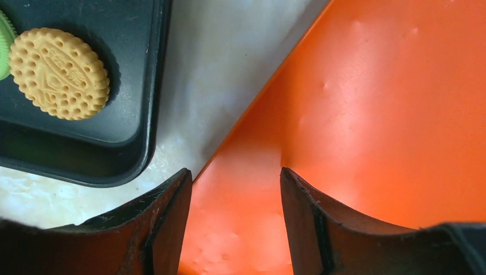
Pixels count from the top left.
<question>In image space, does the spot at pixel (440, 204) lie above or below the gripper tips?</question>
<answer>Below.</answer>
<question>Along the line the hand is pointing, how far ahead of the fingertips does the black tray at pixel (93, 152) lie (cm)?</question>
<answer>1.3 centimeters.</answer>
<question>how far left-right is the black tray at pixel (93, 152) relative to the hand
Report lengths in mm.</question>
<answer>Left 89 millimeters.</answer>
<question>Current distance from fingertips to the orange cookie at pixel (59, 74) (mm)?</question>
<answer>108 millimeters.</answer>
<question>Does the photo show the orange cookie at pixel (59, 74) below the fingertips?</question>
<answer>No.</answer>
